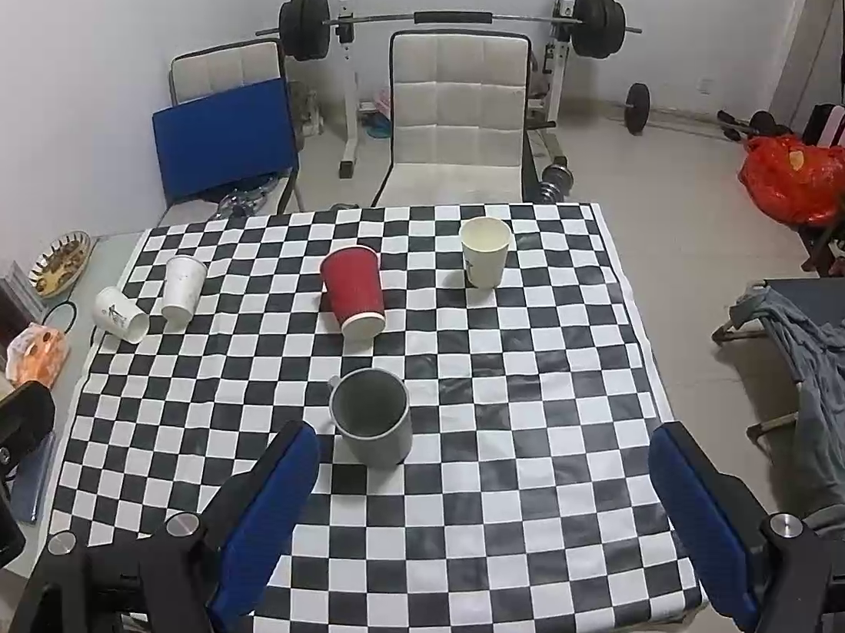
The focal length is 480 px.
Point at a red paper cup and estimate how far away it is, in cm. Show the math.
Position in the image: (351, 271)
Edge pixels: (347, 247), (358, 341)
Span in the image = √((358 - 347)² + (341 - 247)²) = 95 px
Physical span ≈ 12.7 cm
Depth = focal length × physical span / span in the image = 480 × 12.7 / 95 = 64.2 cm
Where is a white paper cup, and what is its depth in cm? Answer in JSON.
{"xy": [116, 313], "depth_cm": 55.7}
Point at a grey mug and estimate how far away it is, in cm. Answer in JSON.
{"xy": [368, 402], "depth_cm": 50.4}
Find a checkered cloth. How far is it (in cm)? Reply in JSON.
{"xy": [522, 528], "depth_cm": 47.8}
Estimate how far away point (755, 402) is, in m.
1.384
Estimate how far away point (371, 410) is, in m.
0.509
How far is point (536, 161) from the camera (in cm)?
211.0
